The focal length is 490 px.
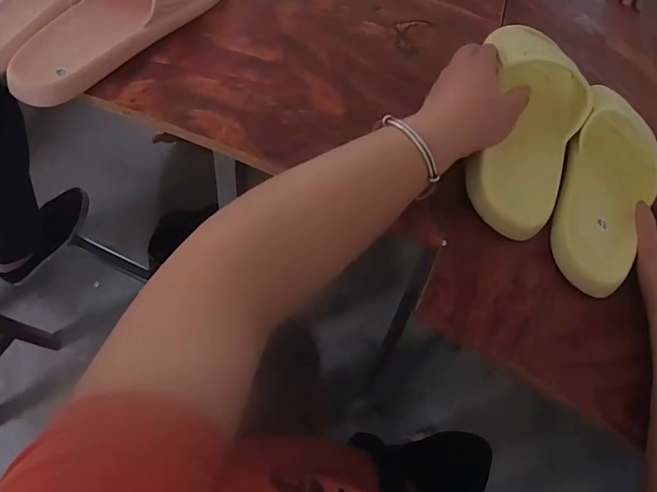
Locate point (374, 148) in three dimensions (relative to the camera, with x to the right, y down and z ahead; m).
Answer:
(0.029, -0.057, 0.284)

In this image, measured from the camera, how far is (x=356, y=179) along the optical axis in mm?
274

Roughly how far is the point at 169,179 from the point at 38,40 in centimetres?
93.8

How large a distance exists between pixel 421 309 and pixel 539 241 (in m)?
0.12

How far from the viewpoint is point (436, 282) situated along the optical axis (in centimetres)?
32.9

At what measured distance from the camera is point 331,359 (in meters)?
1.01

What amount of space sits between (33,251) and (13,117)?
1.055 ft

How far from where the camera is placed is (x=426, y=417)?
102.8 cm

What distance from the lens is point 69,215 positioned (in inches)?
34.23

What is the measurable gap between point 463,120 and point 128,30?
0.28m

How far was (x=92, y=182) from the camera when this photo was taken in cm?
107.2

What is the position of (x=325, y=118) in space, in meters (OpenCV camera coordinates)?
(0.001, -0.100, 0.373)

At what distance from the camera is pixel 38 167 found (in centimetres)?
108.6

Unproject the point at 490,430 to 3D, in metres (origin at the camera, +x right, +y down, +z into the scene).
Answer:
(0.410, 0.414, 1.062)

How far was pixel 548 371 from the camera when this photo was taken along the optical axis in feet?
1.05

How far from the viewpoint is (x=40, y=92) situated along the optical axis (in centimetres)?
33.0

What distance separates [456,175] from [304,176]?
144 millimetres
